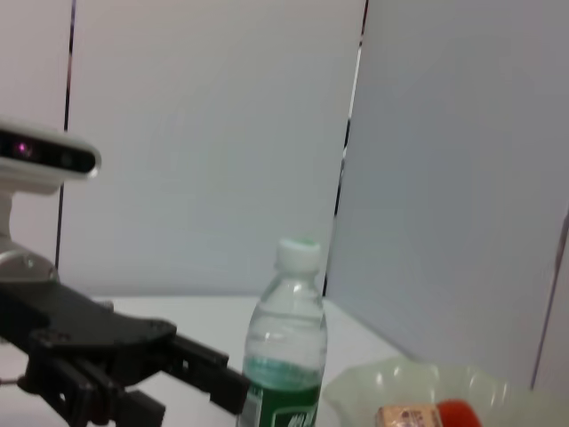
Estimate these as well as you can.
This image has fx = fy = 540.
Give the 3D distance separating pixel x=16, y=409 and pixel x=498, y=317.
Approximately 461 mm
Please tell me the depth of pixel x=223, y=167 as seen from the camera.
Approximately 793 mm
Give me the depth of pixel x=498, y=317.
Approximately 564 mm
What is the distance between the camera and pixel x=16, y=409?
Approximately 452 mm
